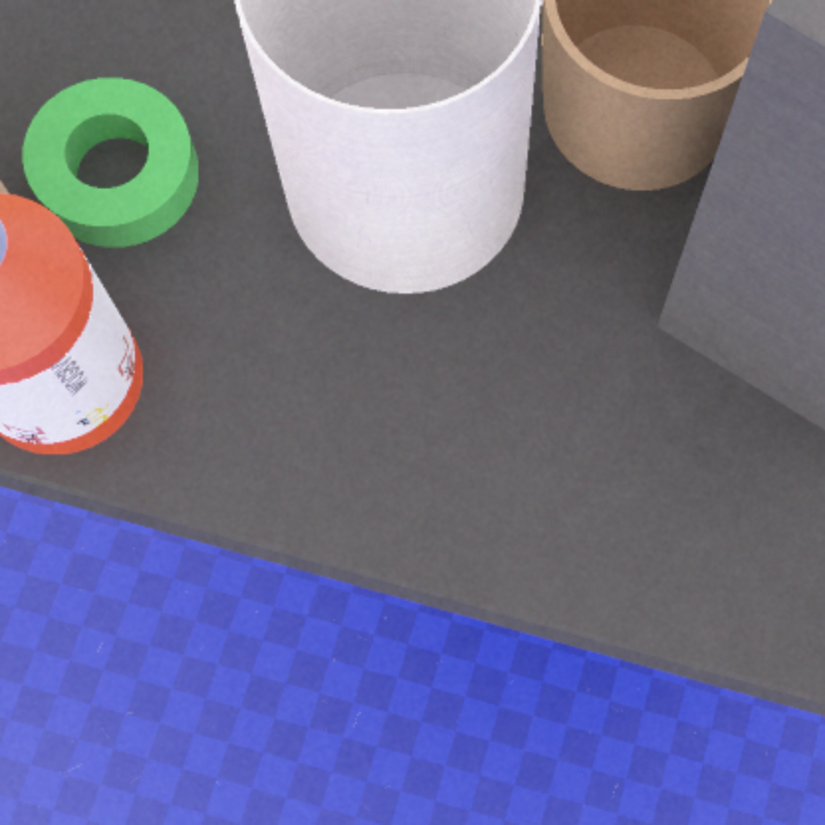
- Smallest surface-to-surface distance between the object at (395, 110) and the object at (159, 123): 0.035 m
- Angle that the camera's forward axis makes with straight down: 18 deg
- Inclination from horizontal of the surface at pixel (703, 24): 86 deg
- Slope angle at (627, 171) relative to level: 86 deg
